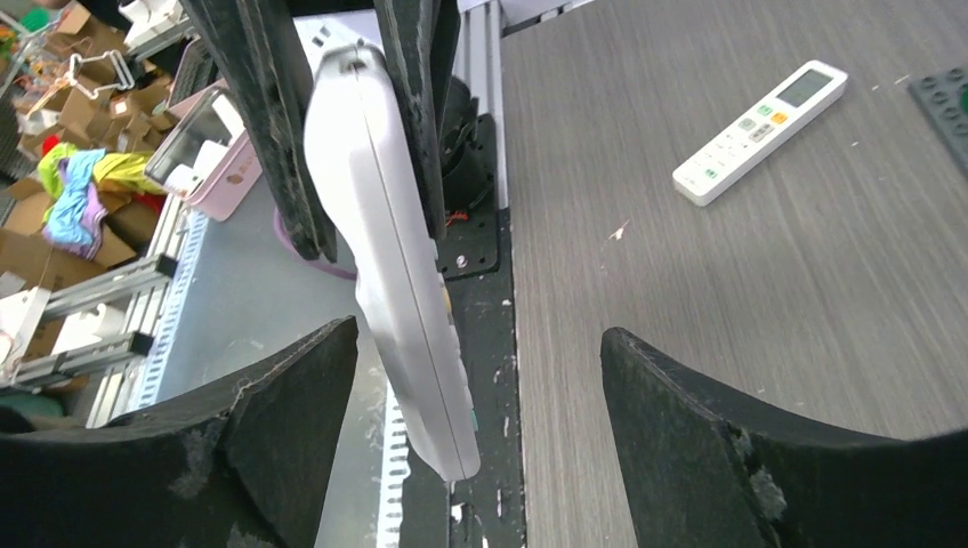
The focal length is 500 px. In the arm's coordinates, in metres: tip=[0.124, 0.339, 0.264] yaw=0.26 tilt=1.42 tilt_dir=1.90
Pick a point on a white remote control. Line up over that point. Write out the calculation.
White remote control: pixel (808, 91)
Going straight down, the gripper lands at: (476, 331)
Offset right in the image ~ 0.187 m
Offset up in the image ~ 0.265 m
Image right, in the arm's axes = (cos(yaw), sin(yaw)) = (cos(0.26), sin(0.26)) = (0.966, 0.257)
Image up, in the arm's axes = (-sin(yaw), cos(yaw)) = (-0.257, 0.966)
Move = offset right * image right + offset up * image up = 0.187 * (0.966, 0.257) + 0.265 * (-0.257, 0.966) = (0.113, 0.304) m
Goal = tip + move = (0.124, 0.339) + (0.113, 0.304) = (0.237, 0.643) m
Distance to move = sqrt(0.113**2 + 0.304**2) = 0.324 m
Lined up already (within 0.02 m)? 0.324 >= 0.02, so no
